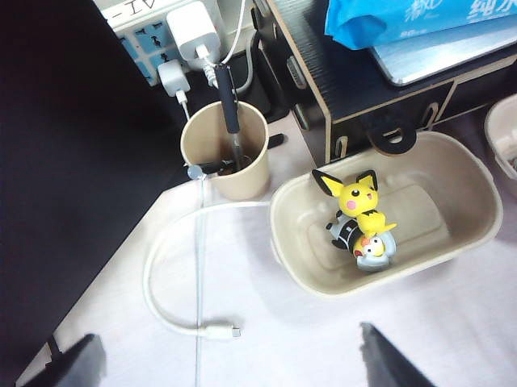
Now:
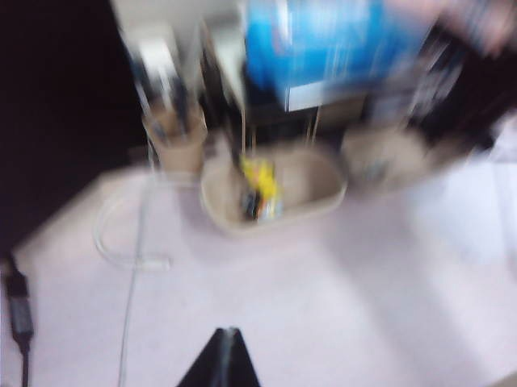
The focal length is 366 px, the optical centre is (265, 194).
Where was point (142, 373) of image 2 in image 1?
out of view
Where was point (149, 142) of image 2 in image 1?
hidden
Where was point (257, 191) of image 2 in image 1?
[354, 223]
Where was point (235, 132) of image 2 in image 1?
[312, 128]
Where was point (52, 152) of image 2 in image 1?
[49, 233]
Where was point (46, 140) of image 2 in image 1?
[33, 226]
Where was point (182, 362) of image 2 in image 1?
out of view
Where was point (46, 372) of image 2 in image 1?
out of view
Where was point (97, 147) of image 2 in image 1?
[117, 193]
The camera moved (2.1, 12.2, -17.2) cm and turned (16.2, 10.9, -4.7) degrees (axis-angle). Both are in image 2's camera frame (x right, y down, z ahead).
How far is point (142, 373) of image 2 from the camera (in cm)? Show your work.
Match in image 1: out of view, so can't triangulate
Depth by eye ≈ 37.5 cm
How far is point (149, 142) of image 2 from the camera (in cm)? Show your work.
Match in image 1: hidden, so can't triangulate
Depth by eye ≈ 55.1 cm
